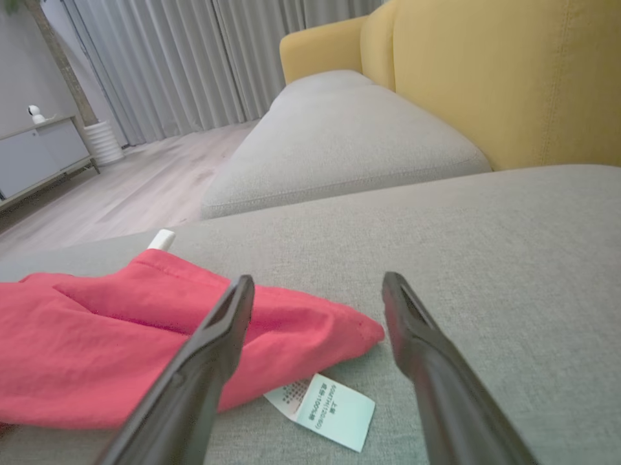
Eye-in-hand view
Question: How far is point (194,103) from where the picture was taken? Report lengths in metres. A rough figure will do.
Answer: 3.53

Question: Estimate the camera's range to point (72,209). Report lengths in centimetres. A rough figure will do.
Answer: 200

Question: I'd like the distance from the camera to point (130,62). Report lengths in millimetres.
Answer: 3323

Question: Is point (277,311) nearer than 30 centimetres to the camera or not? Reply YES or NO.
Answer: YES.

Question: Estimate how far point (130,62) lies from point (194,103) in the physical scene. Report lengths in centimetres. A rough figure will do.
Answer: 70

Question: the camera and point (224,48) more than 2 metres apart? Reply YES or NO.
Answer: YES.

